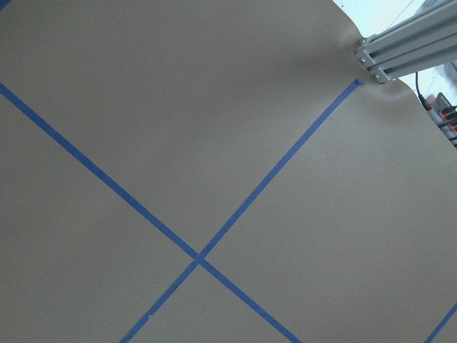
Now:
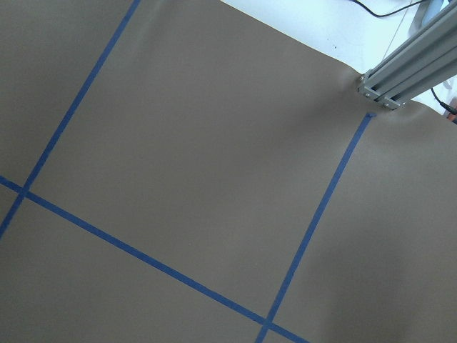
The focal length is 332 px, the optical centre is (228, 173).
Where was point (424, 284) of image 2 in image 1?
[354, 256]
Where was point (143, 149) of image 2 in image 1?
[113, 41]
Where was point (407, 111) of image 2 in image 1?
[391, 89]
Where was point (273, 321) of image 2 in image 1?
[206, 258]
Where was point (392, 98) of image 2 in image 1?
[385, 70]
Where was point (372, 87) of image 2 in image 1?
[370, 53]
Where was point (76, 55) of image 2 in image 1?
out of view
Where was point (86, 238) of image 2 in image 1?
[21, 121]
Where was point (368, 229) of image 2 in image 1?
[321, 193]
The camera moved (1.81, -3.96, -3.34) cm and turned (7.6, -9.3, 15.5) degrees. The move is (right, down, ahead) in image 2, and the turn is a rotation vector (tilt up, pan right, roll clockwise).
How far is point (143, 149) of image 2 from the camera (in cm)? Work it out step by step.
Same point in image 1: (113, 41)
Lens distortion: small
Without the rotation = (113, 41) rotated by (-7.6, 9.3, -15.5) degrees = (151, 119)
Disparity in y = 119 - 149 = -30 px
Pixels from centre = 119 - 173 = -54 px
Depth = (focal length * move down - pixels from centre * move ahead) / disparity = (332 * (-3.96) - (-54) * (-3.34)) / (-30) = (-1314.72 - 180.36) / (-30) = -1495.08 / (-30) = 49.8 cm
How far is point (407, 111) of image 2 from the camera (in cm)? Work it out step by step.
Same point in image 1: (391, 89)
Lens distortion: small
Without the rotation = (391, 89) rotated by (-7.6, 9.3, -15.5) degrees = (431, 79)
Disparity in y = 79 - 111 = -32 px
Pixels from centre = 79 - 173 = -94 px
Depth = (focal length * move down - pixels from centre * move ahead) / disparity = (332 * (-3.96) - (-94) * (-3.34)) / (-32) = (-1314.72 - 313.96) / (-32) = -1628.68 / (-32) = 50.9 cm
